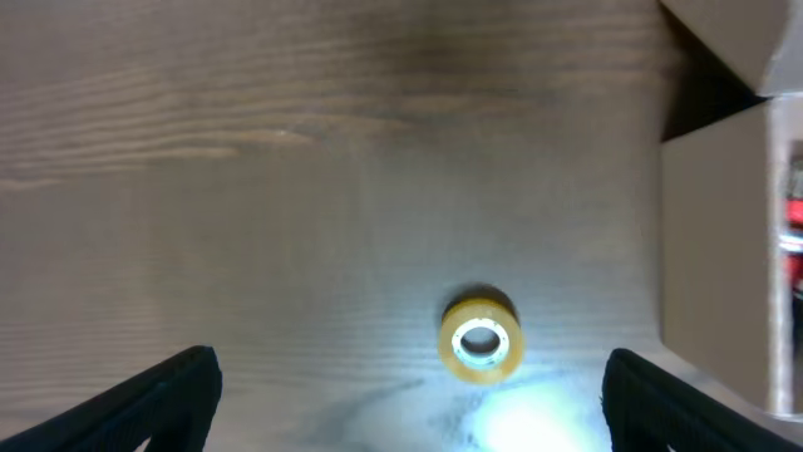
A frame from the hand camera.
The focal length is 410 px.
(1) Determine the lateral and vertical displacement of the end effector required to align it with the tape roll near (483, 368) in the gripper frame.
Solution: It's 5.2 cm right and 13.0 cm down.
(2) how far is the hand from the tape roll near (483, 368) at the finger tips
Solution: 19.1 cm away.
